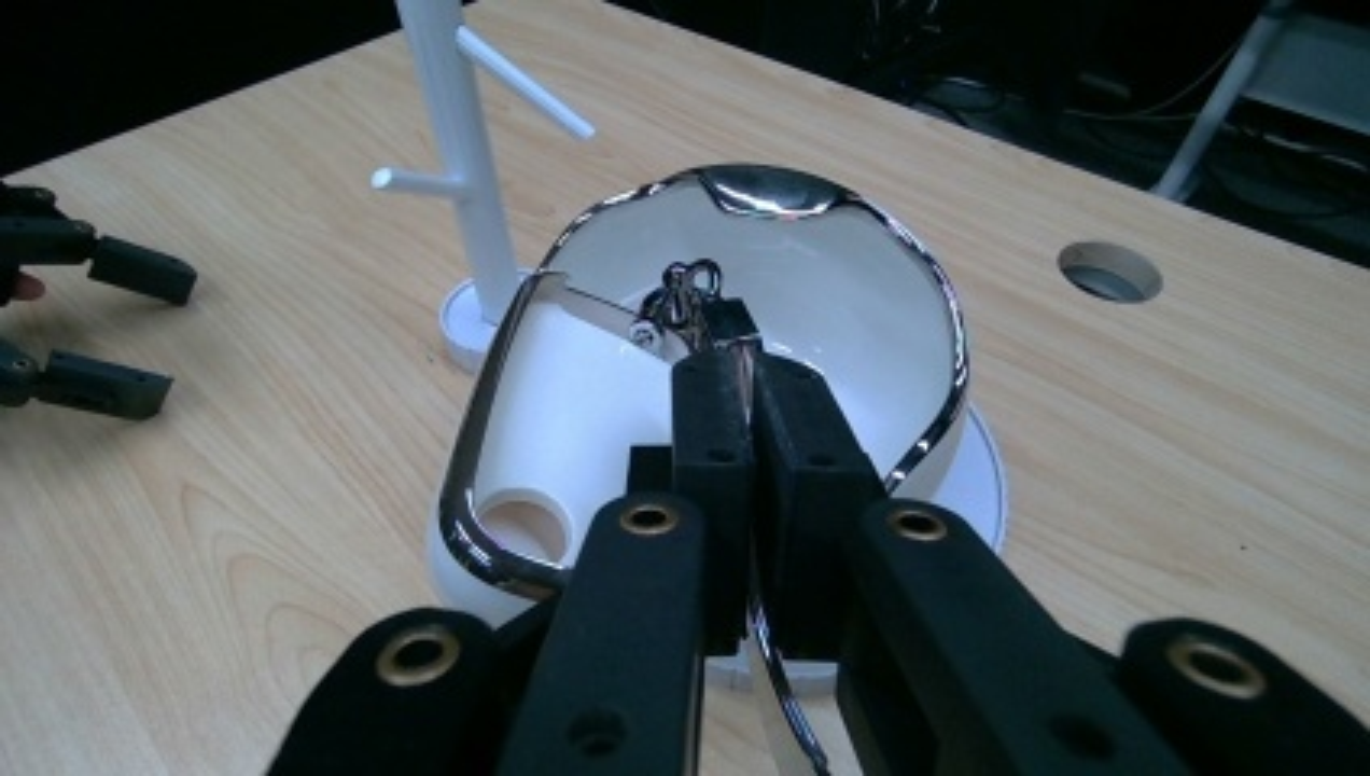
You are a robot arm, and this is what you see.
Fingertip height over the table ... 0.144 metres
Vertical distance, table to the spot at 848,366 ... 0.057 metres
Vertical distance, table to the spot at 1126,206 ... 0.000 metres
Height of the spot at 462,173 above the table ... 0.090 metres
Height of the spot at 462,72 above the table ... 0.125 metres
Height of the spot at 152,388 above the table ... 0.017 metres
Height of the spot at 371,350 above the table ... 0.000 metres
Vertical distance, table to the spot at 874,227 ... 0.107 metres
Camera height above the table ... 0.232 metres
